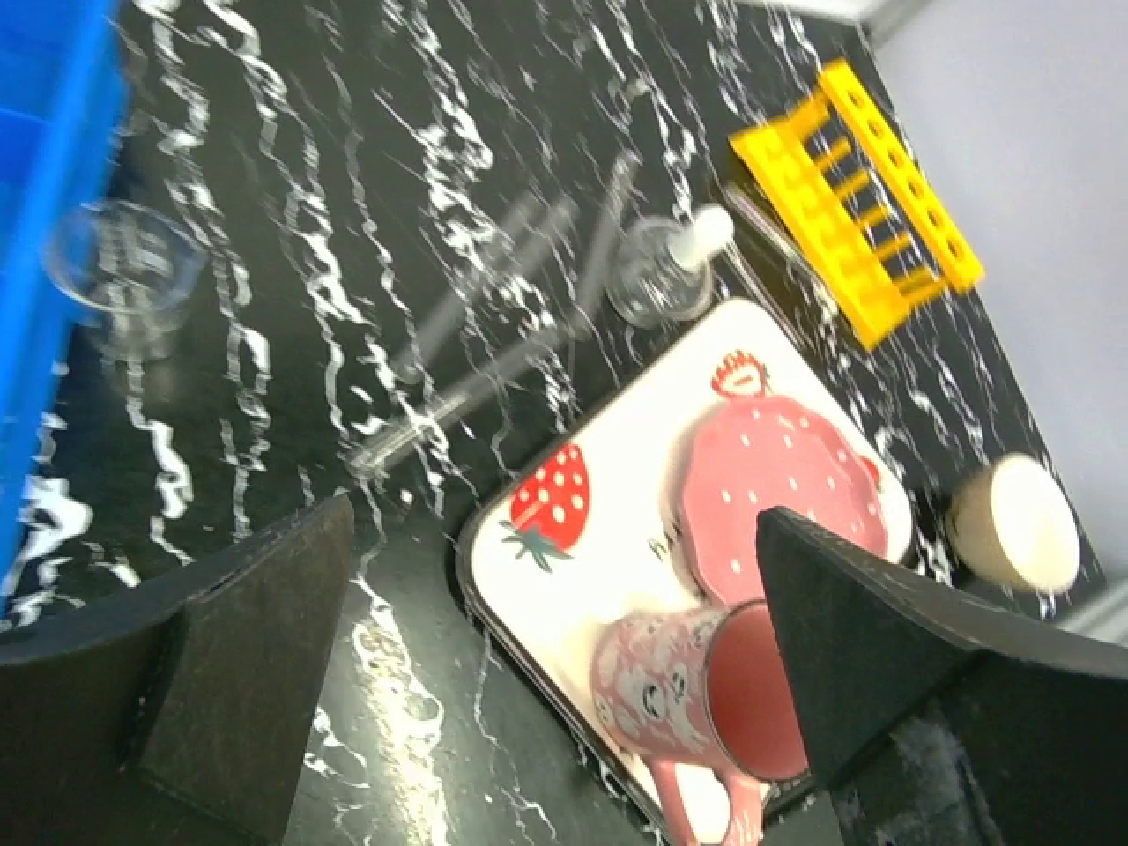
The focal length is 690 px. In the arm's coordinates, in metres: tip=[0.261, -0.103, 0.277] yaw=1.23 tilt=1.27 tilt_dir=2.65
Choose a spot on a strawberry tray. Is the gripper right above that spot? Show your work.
Strawberry tray: pixel (577, 547)
Spot straight below the gripper: (343, 622)
Offset right in the image: about 0.141 m
Offset up in the image: about 0.054 m
Image right, in the arm's axes = (cos(yaw), sin(yaw)) = (cos(1.23), sin(1.23)) = (0.334, 0.942)
Image up, in the arm's axes = (-sin(yaw), cos(yaw)) = (-0.942, 0.334)
Move = offset right * image right + offset up * image up = 0.141 * (0.334, 0.942) + 0.054 * (-0.942, 0.334) = (-0.004, 0.151) m
Target = tip + move = (0.261, -0.103) + (-0.004, 0.151) = (0.257, 0.048) m
Length of the move = sqrt((-0.004)^2 + 0.151^2) = 0.151 m
Lined up (within 0.02 m)? 0.151 >= 0.02, so no
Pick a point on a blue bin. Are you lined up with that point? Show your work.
Blue bin: pixel (41, 180)
Spot straight below the gripper: (343, 622)
Offset right in the image: about -0.162 m
Offset up in the image: about 0.167 m
Image right, in the arm's axes = (cos(yaw), sin(yaw)) = (cos(1.23), sin(1.23)) = (0.334, 0.942)
Image up, in the arm's axes = (-sin(yaw), cos(yaw)) = (-0.942, 0.334)
Move = offset right * image right + offset up * image up = -0.162 * (0.334, 0.942) + 0.167 * (-0.942, 0.334) = (-0.211, -0.097) m
Target = tip + move = (0.261, -0.103) + (-0.211, -0.097) = (0.050, -0.200) m
Length of the move = sqrt((-0.211)^2 + (-0.097)^2) = 0.232 m
Lined up (within 0.02 m)? 0.232 >= 0.02, so no
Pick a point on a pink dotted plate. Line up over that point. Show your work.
Pink dotted plate: pixel (765, 453)
Spot straight below the gripper: (343, 622)
Offset right in the image: about 0.299 m
Offset up in the image: about 0.140 m
Image right, in the arm's axes = (cos(yaw), sin(yaw)) = (cos(1.23), sin(1.23)) = (0.334, 0.942)
Image up, in the arm's axes = (-sin(yaw), cos(yaw)) = (-0.942, 0.334)
Move = offset right * image right + offset up * image up = 0.299 * (0.334, 0.942) + 0.140 * (-0.942, 0.334) = (-0.032, 0.328) m
Target = tip + move = (0.261, -0.103) + (-0.032, 0.328) = (0.229, 0.225) m
Length of the move = sqrt((-0.032)^2 + 0.328^2) = 0.330 m
Lined up before moving (within 0.02 m)? 0.330 >= 0.02, so no
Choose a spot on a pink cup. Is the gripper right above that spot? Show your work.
Pink cup: pixel (691, 688)
Spot straight below the gripper: (343, 622)
Offset right in the image: about 0.148 m
Offset up in the image: about -0.032 m
Image right, in the arm's axes = (cos(yaw), sin(yaw)) = (cos(1.23), sin(1.23)) = (0.334, 0.942)
Image up, in the arm's axes = (-sin(yaw), cos(yaw)) = (-0.942, 0.334)
Move = offset right * image right + offset up * image up = 0.148 * (0.334, 0.942) + (-0.032) * (-0.942, 0.334) = (0.080, 0.129) m
Target = tip + move = (0.261, -0.103) + (0.080, 0.129) = (0.341, 0.026) m
Length of the move = sqrt(0.080^2 + 0.129^2) = 0.152 m
Lined up (within 0.02 m)? 0.152 >= 0.02, so no
